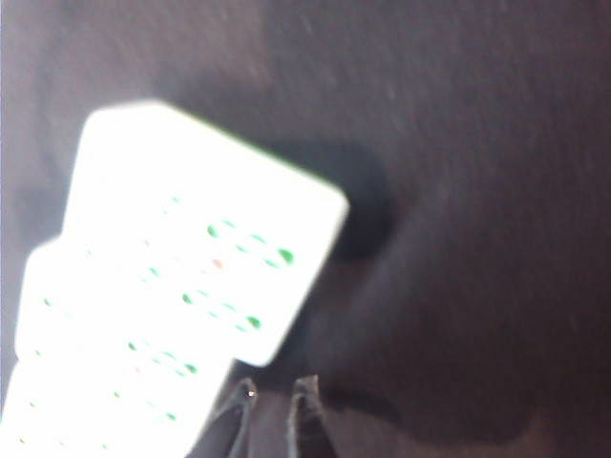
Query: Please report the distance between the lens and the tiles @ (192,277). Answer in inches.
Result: 3.0in.
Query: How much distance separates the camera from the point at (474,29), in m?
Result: 0.071m.
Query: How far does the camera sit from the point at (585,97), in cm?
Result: 7.1cm.
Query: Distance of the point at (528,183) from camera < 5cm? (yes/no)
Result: No.
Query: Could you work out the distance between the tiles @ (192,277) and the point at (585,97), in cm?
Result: 7.2cm.
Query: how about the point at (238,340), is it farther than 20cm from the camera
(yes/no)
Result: No.
